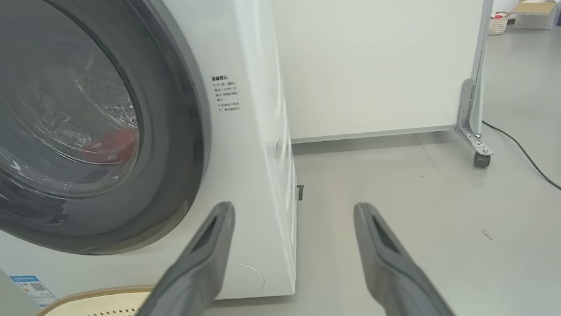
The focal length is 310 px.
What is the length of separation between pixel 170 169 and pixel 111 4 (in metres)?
0.18

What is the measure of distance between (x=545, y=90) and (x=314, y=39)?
3.932 feet

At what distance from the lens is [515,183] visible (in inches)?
32.85

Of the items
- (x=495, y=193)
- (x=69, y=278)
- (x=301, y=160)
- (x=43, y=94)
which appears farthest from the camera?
(x=301, y=160)

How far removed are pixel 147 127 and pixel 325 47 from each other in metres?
0.69

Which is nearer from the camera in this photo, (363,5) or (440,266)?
(440,266)

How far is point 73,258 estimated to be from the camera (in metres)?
0.53

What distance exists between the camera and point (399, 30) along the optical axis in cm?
91.8

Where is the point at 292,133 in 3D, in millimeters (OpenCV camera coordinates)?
(37, -81, 1075)

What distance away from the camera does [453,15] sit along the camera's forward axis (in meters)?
0.89

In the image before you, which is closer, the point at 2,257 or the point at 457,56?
the point at 2,257

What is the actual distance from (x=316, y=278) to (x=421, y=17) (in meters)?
0.77

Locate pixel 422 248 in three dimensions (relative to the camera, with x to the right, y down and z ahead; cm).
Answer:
(32.4, 20.6, 67.0)

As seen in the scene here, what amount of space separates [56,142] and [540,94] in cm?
177.4

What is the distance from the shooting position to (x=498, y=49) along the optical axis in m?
2.19

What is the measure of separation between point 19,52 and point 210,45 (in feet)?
0.91

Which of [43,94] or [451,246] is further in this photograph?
[451,246]

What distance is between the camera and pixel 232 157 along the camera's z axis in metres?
0.43

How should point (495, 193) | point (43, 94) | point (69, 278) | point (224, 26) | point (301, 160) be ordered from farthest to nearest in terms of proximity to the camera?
point (301, 160)
point (495, 193)
point (69, 278)
point (43, 94)
point (224, 26)

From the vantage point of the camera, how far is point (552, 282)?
1.770 ft

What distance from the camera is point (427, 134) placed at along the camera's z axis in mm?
1176

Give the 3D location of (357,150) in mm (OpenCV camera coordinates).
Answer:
(284, -28, 1154)

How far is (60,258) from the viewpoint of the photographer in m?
0.53
